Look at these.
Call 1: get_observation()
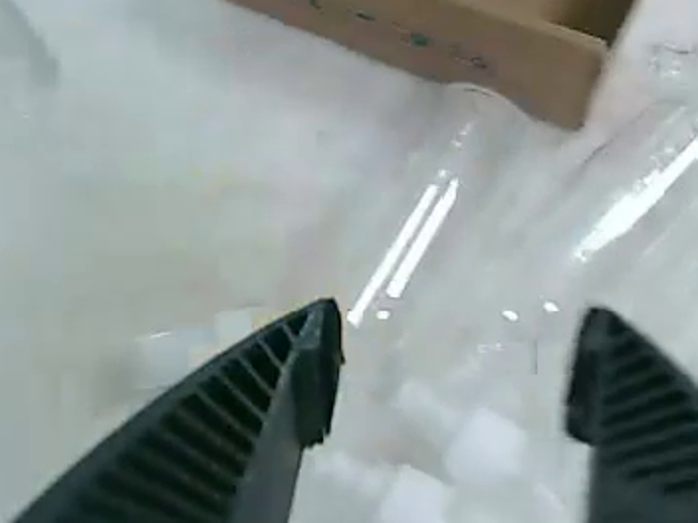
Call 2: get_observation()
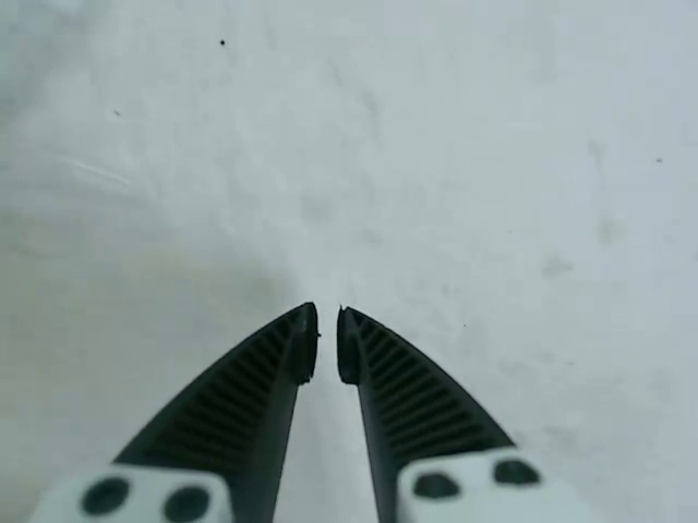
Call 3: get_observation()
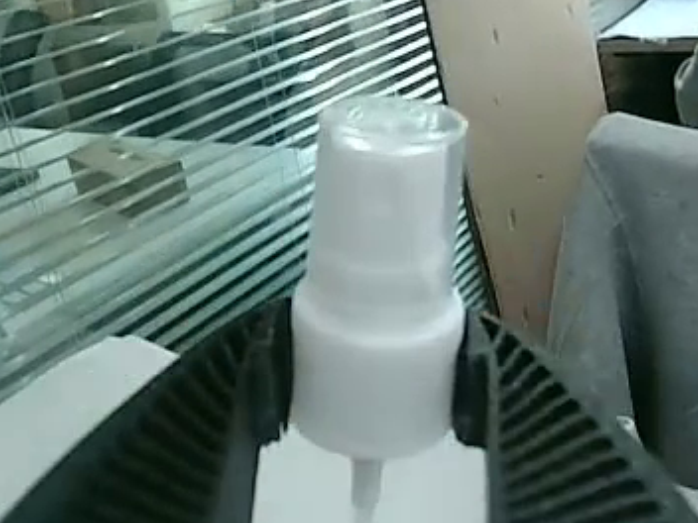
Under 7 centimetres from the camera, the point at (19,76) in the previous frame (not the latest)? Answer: No.
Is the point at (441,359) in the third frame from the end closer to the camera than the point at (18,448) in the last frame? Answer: Yes.
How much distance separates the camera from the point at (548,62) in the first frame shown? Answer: 29.0 centimetres.
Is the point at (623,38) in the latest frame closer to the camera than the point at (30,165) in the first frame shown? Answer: No.
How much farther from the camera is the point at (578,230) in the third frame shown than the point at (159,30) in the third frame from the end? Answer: 26.5 centimetres.
